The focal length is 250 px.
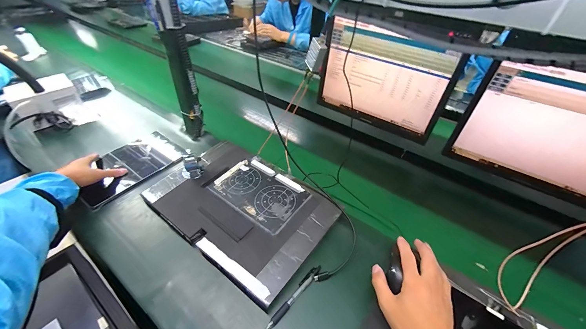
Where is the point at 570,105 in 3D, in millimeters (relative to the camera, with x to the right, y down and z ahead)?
(545, -116, 489)

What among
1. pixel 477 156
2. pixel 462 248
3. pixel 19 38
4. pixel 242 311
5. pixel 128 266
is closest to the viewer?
pixel 242 311

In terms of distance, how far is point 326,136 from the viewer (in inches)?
38.45

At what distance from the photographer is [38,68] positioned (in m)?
1.024

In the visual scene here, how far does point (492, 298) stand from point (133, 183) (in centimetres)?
76.6

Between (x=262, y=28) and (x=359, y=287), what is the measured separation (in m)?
1.383

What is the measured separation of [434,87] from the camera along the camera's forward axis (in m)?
0.618

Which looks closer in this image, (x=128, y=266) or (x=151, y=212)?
(x=128, y=266)

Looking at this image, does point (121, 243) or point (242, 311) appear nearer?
point (242, 311)

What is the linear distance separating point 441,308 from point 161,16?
2.436 feet

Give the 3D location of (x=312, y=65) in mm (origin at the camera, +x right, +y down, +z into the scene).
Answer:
(33, -164, 410)

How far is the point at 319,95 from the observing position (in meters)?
0.827

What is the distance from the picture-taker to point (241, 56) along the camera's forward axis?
142.2cm

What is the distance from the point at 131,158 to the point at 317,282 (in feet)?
1.865

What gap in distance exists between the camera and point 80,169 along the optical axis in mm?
528

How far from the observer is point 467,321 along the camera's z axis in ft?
1.891

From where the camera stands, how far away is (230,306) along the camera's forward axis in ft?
1.375

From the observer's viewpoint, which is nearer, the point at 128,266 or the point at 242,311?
the point at 242,311

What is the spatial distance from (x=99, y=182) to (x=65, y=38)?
119.4 cm

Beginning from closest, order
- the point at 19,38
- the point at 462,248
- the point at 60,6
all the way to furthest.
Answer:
the point at 462,248 → the point at 19,38 → the point at 60,6

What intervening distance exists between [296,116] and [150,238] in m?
0.635

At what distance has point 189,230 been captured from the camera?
19.56 inches

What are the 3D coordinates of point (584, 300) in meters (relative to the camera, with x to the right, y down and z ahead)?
(0.519, 0.242, 0.442)
